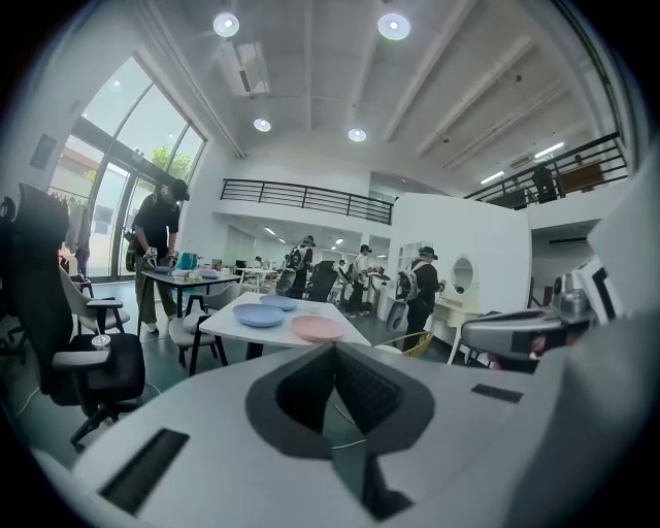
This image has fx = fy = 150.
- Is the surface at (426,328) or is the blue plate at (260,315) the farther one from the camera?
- the surface at (426,328)
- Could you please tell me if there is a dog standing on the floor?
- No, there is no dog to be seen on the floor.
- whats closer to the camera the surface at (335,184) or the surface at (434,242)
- the surface at (434,242)
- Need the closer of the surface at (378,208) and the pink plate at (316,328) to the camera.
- the pink plate at (316,328)
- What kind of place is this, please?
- A large indoor workspace
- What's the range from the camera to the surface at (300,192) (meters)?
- 4.87 m
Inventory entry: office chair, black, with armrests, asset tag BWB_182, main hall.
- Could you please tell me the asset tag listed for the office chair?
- BWB_182
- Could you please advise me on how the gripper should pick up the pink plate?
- Please grip it gently by the rim and keep it level while lifting.
